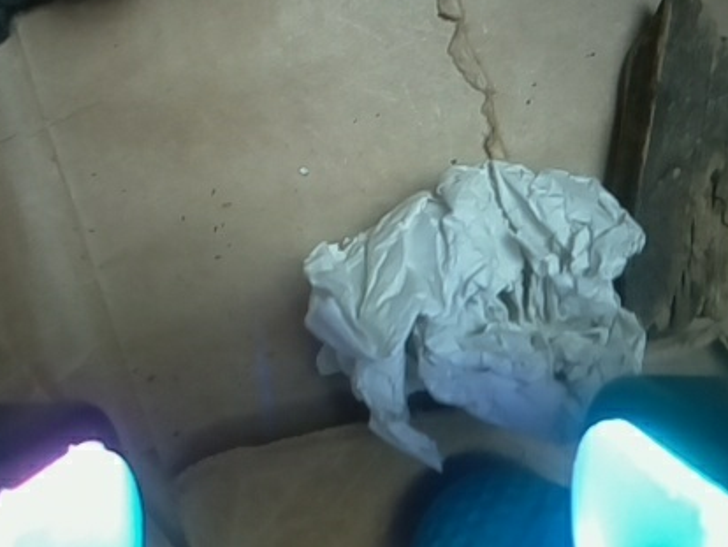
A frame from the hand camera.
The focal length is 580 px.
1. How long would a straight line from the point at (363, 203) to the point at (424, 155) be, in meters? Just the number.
0.016
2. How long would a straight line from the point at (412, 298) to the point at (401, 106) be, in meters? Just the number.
0.049
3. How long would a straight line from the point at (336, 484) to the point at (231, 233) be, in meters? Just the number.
0.057
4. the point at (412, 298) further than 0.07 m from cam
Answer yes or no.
yes
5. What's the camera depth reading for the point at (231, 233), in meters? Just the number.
0.122
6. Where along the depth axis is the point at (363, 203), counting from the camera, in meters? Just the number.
0.122
